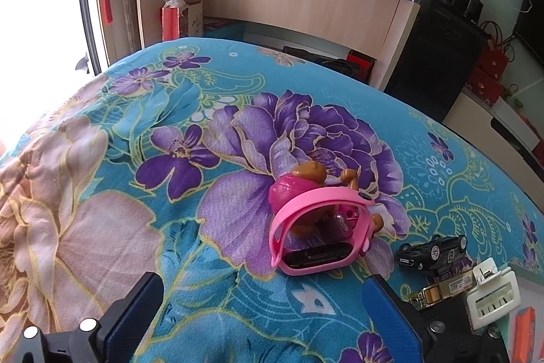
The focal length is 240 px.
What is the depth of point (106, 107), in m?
0.199
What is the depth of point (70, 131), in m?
0.170
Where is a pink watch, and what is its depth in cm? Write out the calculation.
Location: (333, 255)
Edges: (268, 236), (373, 223)
Size in pixels = √((373 - 268)² + (236 - 223)²) = 106 px
Actual size ≈ 5.9 cm
Distance = focal length · actual size / size in pixels = 240 · 5.9 / 106 = 13.4 cm
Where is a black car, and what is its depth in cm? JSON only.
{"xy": [434, 257], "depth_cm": 12.9}
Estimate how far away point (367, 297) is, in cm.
10.2
